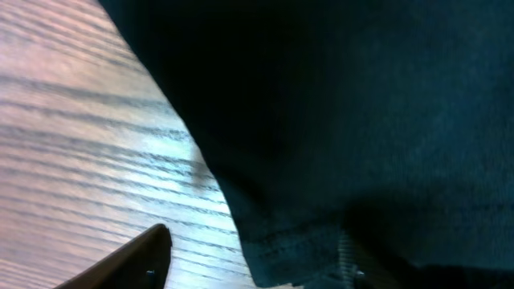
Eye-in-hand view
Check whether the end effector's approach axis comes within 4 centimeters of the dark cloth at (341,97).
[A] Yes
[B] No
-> [B]
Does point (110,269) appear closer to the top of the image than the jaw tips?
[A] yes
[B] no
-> [B]
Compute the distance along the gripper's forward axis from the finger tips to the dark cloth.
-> 1.6 centimeters
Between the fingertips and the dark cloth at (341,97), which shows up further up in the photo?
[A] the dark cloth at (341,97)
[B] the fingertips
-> [A]
